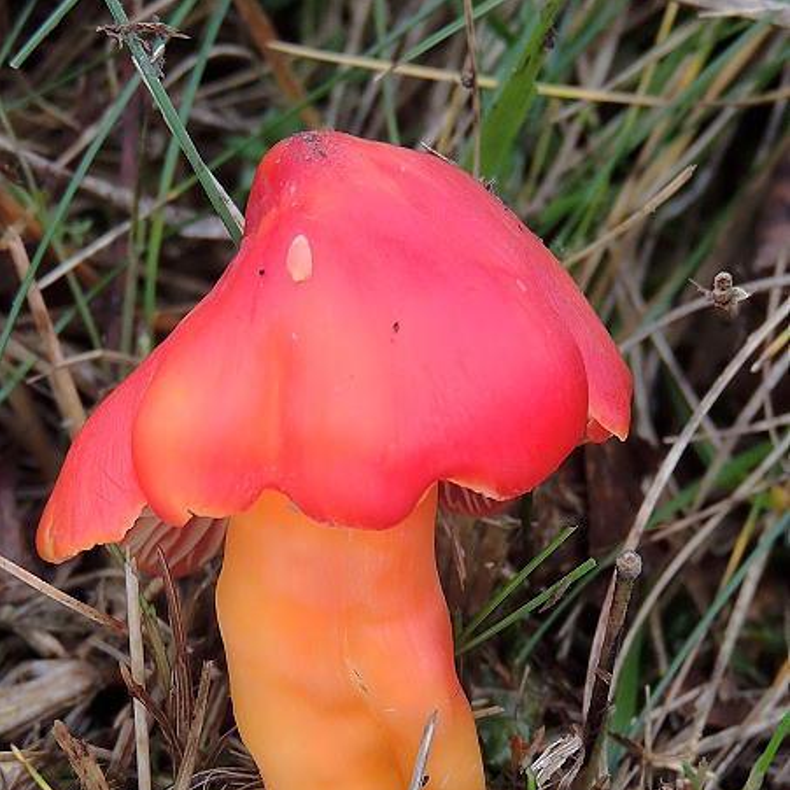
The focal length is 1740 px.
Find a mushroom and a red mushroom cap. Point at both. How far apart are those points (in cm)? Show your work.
Mushroom: at (345, 505), depth ≈ 14.6 cm
Red mushroom cap: at (352, 359), depth ≈ 14.7 cm
Difference in the image plane ≈ 1.2 cm
Depth difference = 14.7 − 14.6 = 0.1 cm
Distance = √(difference in the image plane² + depth difference²) = √(1.2² + 0.1²) = 1.2 cm
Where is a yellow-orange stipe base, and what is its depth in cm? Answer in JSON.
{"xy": [354, 736], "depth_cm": 16.7}
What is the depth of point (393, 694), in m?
0.165
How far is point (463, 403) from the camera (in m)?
0.148
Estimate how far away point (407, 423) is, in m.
0.146
